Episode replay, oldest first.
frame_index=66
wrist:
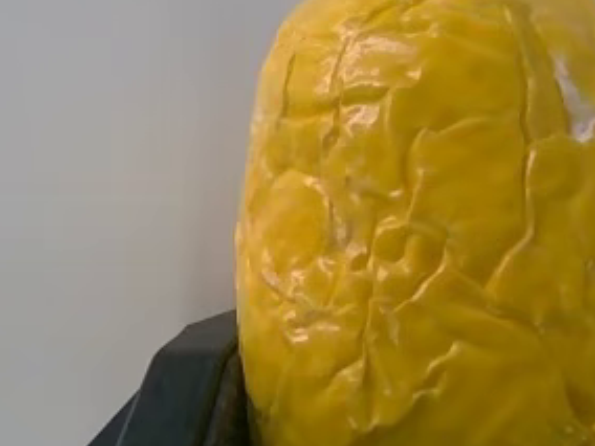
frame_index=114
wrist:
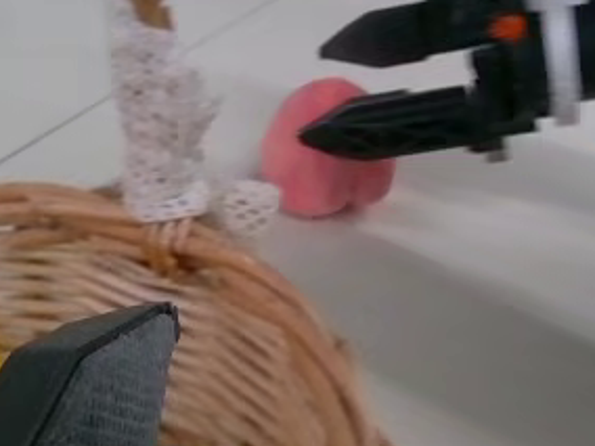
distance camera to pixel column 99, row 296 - 23.0 cm
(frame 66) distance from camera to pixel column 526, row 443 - 6.6 cm
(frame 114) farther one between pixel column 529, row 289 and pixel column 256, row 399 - Pixel column 529, row 289
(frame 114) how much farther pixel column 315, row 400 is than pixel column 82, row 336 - 7.4 cm
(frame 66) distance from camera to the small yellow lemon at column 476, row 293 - 6.8 cm
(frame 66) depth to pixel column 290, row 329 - 7.3 cm
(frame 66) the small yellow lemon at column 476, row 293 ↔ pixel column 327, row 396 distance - 1.5 cm
